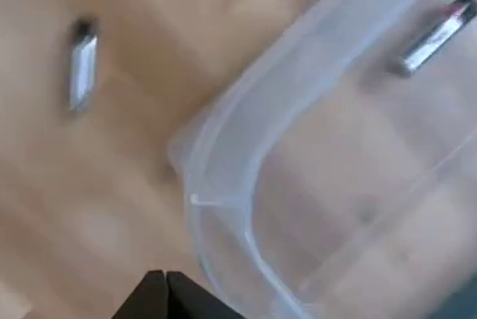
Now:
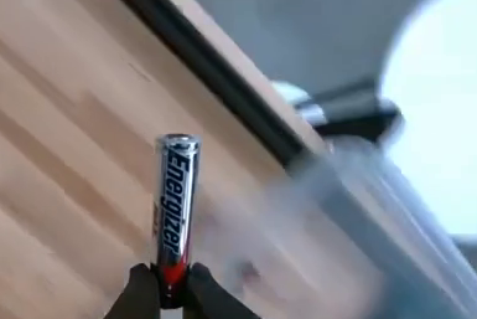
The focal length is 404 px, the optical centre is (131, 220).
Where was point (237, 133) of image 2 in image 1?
out of view
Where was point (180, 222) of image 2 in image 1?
moved
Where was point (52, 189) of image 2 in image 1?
out of view
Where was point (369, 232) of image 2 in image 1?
out of view
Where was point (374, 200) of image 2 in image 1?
out of view
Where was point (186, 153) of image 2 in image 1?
moved
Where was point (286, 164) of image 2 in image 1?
out of view
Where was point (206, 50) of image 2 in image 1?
out of view
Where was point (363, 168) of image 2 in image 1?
out of view
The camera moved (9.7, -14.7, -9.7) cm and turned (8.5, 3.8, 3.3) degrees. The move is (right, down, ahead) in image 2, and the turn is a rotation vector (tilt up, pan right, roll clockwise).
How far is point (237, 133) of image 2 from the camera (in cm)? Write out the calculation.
In image 1: out of view, so can't triangulate
Depth by eye ≈ 34.4 cm
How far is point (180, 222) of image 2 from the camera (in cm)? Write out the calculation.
In image 1: it moved, so can't triangulate
Depth by eye ≈ 9.6 cm
